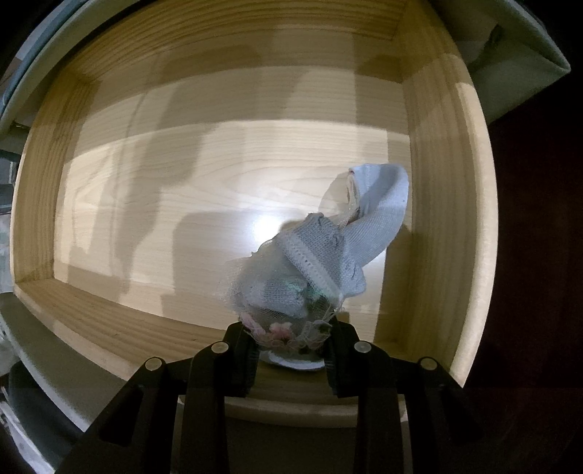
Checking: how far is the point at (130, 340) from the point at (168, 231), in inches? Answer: 3.1
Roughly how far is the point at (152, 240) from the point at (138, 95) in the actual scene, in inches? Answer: 5.6
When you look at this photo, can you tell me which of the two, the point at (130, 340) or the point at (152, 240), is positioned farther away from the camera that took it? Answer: point at (152, 240)
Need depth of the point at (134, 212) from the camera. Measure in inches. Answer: 5.5
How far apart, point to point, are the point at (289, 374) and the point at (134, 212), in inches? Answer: 5.9
